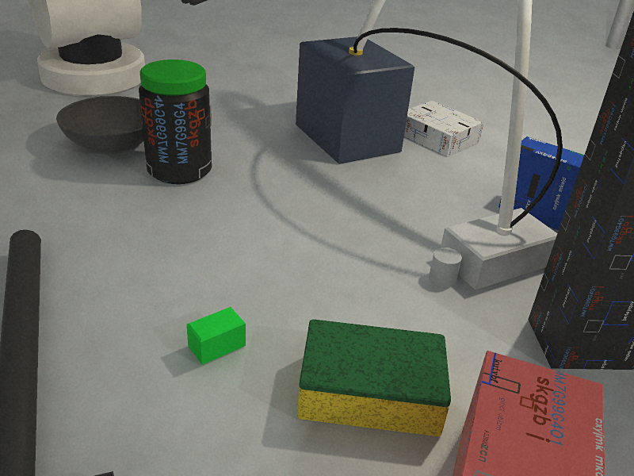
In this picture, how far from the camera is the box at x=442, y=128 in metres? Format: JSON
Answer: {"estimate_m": 0.755}
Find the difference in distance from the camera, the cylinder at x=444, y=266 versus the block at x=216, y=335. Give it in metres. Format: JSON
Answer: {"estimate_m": 0.089}
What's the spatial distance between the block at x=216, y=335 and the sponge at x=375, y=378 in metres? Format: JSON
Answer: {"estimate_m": 0.118}
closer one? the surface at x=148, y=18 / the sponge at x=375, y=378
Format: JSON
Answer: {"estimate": "sponge at x=375, y=378"}
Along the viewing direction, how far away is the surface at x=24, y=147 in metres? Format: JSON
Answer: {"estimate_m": 0.706}
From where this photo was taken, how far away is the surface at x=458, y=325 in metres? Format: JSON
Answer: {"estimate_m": 0.505}
